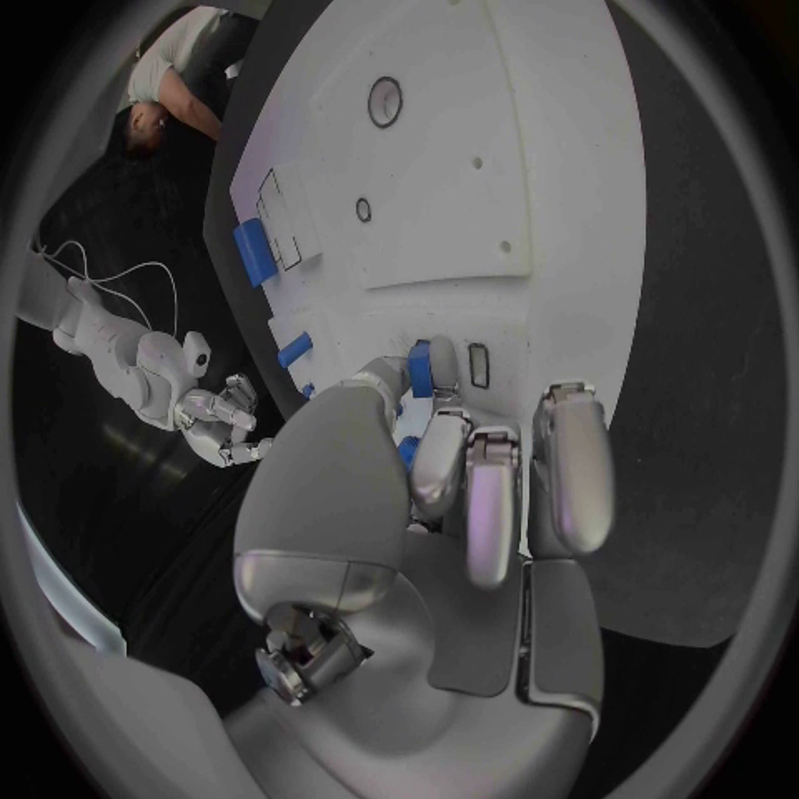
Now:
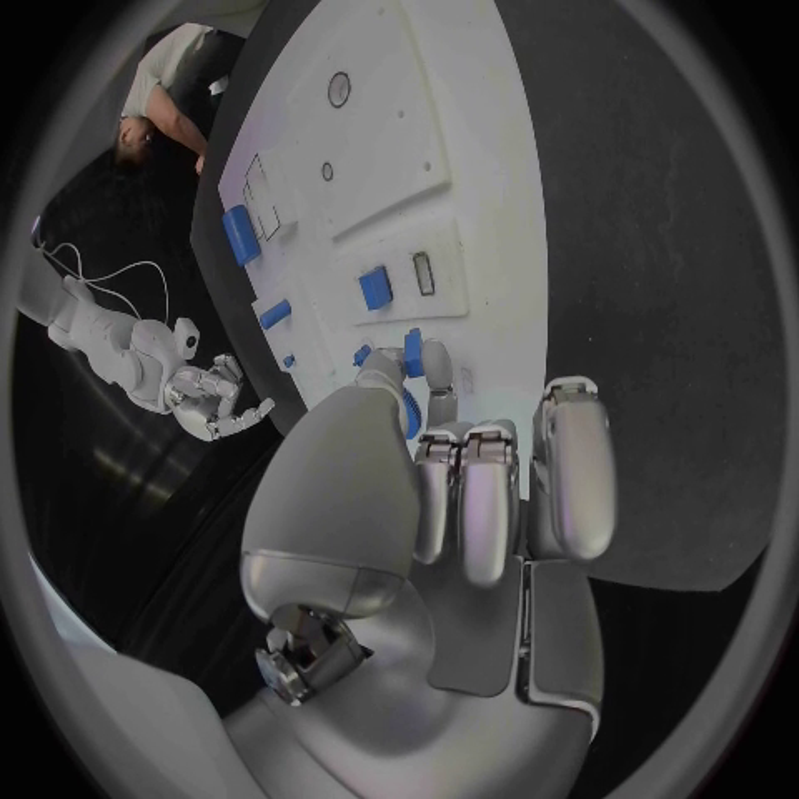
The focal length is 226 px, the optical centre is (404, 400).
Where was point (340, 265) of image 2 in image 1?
[375, 322]
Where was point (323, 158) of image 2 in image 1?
[358, 192]
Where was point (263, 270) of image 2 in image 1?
[281, 293]
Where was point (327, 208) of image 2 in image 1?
[361, 255]
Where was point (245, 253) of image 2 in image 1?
[260, 275]
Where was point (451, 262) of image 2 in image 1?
[516, 365]
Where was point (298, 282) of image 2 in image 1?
[322, 319]
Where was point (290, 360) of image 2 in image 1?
[309, 388]
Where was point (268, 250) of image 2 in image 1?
[287, 278]
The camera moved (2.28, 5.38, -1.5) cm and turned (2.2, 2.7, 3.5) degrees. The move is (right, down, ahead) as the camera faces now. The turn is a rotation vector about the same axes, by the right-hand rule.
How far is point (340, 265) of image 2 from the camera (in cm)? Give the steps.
In image 1: (375, 322)
Lens distortion: too large to triangulate
Depth by eye ≈ 17.3 cm
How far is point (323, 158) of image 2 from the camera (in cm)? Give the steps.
In image 1: (358, 192)
Lens distortion: too large to triangulate
Depth by eye ≈ 12.7 cm
